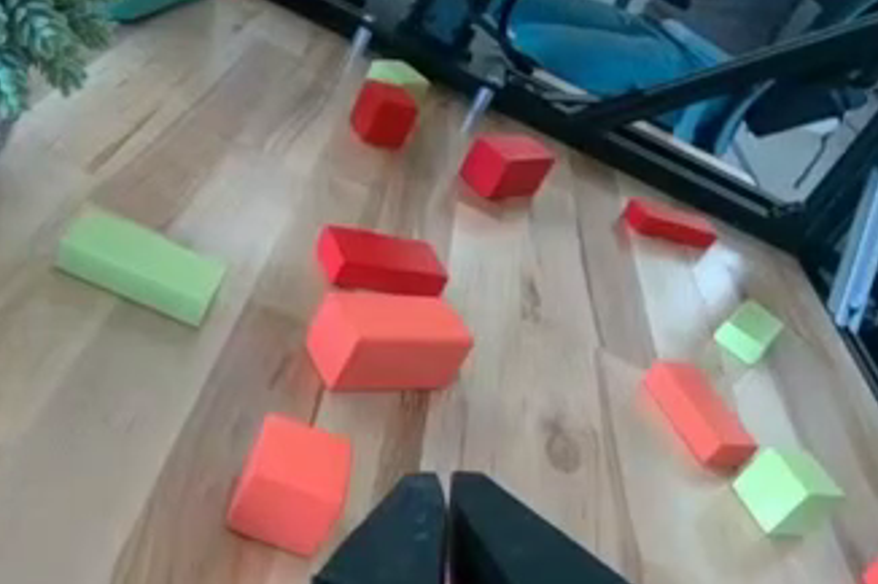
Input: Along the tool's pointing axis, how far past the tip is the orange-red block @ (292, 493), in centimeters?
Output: roughly 14.1 cm
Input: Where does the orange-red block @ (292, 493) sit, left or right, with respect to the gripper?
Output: left
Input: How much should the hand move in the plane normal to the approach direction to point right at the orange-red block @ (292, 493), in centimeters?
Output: left 3.7 cm, then down 7.3 cm
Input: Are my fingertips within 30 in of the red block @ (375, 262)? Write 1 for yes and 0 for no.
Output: 1
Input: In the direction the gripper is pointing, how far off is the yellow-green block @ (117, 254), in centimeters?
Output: roughly 23.8 cm
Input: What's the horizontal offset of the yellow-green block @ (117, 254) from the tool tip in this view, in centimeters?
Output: left 11.3 cm
